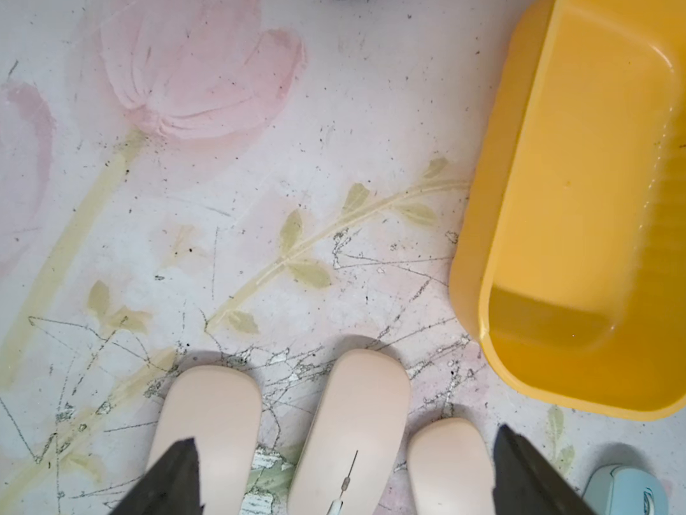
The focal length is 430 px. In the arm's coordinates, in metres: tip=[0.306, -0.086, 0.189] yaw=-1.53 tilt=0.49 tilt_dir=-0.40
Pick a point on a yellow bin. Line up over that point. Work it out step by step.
Yellow bin: pixel (623, 165)
Where the gripper would land: (286, 301)
Offset right in the picture ≈ 0.238 m
Offset up in the picture ≈ 0.082 m
Picture right, in the arm's axes = (cos(yaw), sin(yaw)) = (cos(-1.53), sin(-1.53)) = (0.041, -0.999)
Picture up, in the arm's axes = (-sin(yaw), cos(yaw)) = (0.999, 0.041)
Move = offset right * picture right + offset up * picture up = 0.238 * (0.041, -0.999) + 0.082 * (0.999, 0.041) = (0.092, -0.234) m
Target = tip + move = (0.306, -0.086) + (0.092, -0.234) = (0.398, -0.320) m
Length of the move = sqrt(0.092^2 + (-0.234)^2) = 0.251 m
Lined up to begin with (within 0.02 m)? 0.251 >= 0.02, so no
